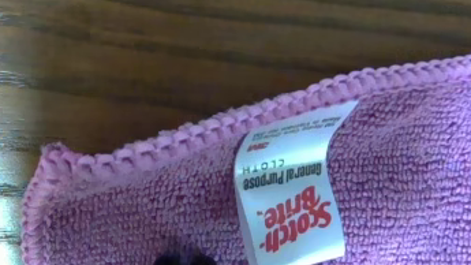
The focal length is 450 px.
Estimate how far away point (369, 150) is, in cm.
9.0
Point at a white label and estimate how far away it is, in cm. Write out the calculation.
Location: (288, 209)
Edges: (236, 184), (332, 192)
Size in the image = √((332 - 236)² + (192 - 184)²) = 96 px
True size ≈ 2.0 cm
Depth = focal length × true size / size in the image = 450 × 2.0 / 96 = 9.4 cm
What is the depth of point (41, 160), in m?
0.087
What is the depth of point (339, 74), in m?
0.092
